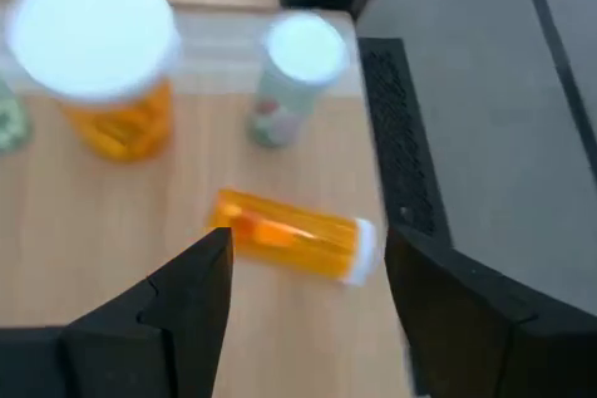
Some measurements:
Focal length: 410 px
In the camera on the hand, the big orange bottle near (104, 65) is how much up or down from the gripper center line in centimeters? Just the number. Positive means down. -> -4.5
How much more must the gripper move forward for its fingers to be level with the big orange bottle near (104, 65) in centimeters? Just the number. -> 1.4
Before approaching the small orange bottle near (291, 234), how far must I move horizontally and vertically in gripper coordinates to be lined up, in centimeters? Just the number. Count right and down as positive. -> -0.2, 2.7
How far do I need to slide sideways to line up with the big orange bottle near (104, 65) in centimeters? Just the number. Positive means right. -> -5.5
